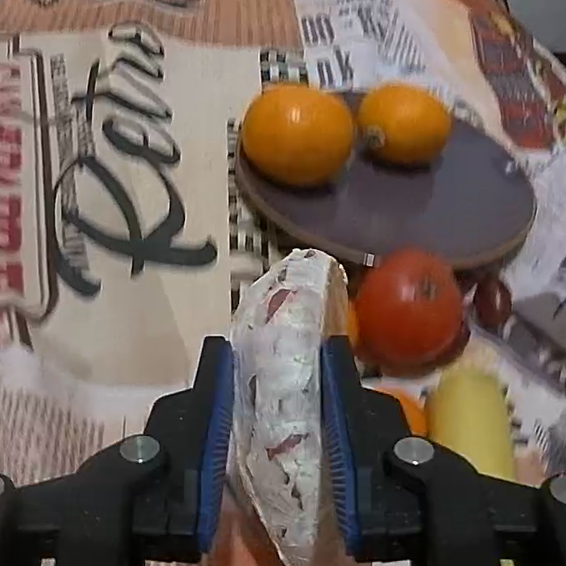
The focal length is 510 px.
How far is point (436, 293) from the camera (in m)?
0.210
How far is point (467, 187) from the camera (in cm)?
33.1
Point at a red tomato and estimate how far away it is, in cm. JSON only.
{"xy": [411, 307], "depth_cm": 20.7}
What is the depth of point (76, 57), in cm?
40.4
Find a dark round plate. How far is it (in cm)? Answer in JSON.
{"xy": [467, 208], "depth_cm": 31.3}
